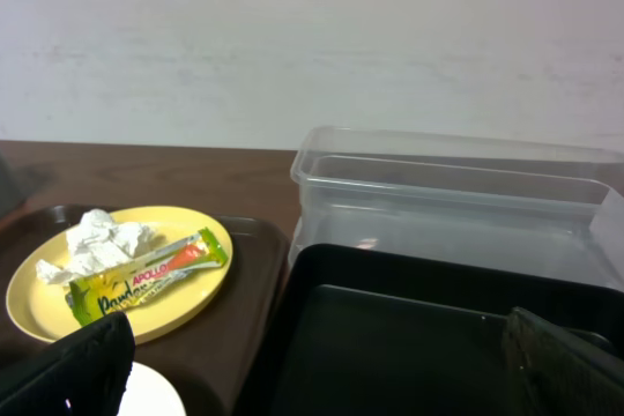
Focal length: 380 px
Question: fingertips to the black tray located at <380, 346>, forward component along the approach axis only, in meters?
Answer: 0.146 m.

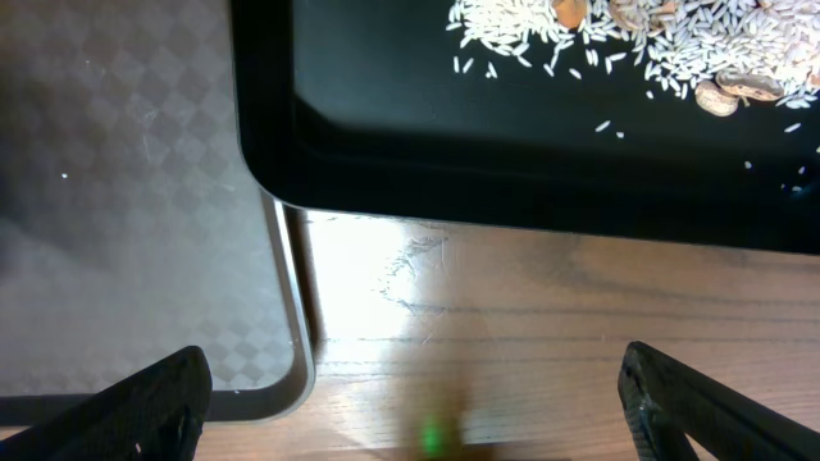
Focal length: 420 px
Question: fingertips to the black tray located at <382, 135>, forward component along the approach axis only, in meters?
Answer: 0.119 m.

